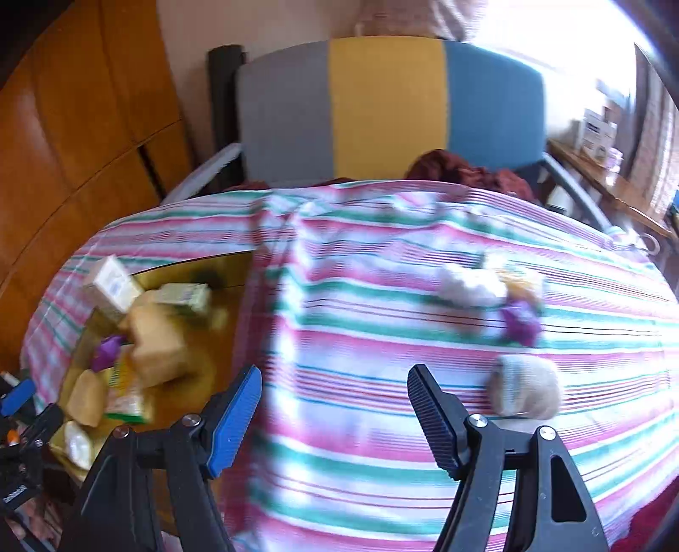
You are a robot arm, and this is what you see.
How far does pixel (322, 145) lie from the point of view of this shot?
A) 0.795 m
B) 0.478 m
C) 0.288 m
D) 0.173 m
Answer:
A
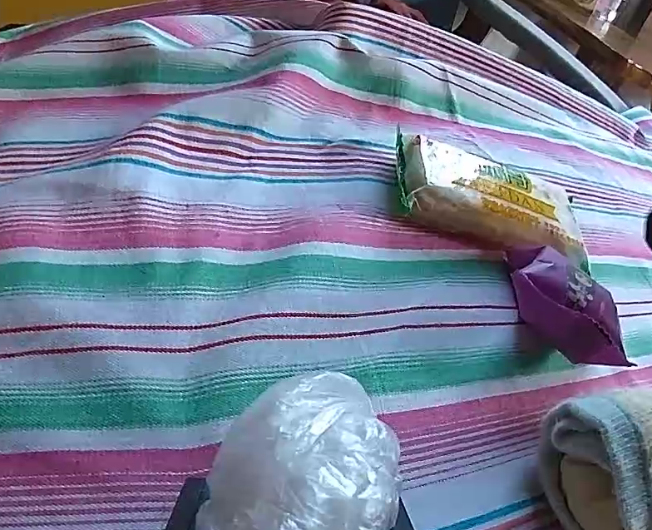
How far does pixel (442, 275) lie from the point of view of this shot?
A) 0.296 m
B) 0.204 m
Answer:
B
